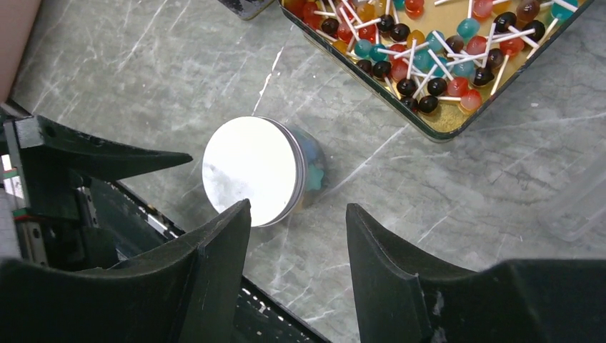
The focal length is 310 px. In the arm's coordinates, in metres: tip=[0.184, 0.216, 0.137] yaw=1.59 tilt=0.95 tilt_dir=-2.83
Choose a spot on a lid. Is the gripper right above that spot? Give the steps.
Lid: pixel (249, 166)
Spot straight below the gripper: (358, 195)
Offset right in the image ≈ -0.065 m
Offset up in the image ≈ 0.023 m
Image right, in the arm's axes = (cos(yaw), sin(yaw)) = (cos(1.59), sin(1.59)) = (-0.019, 1.000)
Image up, in the arm's axes = (-sin(yaw), cos(yaw)) = (-1.000, -0.019)
Move = offset right × image right + offset up × image up = -0.065 × (-0.019, 1.000) + 0.023 × (-1.000, -0.019) = (-0.022, -0.065) m
Target = tip + move = (0.184, 0.216) + (-0.022, -0.065) = (0.162, 0.151) m
Distance to move = √((-0.022)² + (-0.065)²) = 0.069 m
Lined up (within 0.02 m)? 0.069 ≥ 0.02, so no
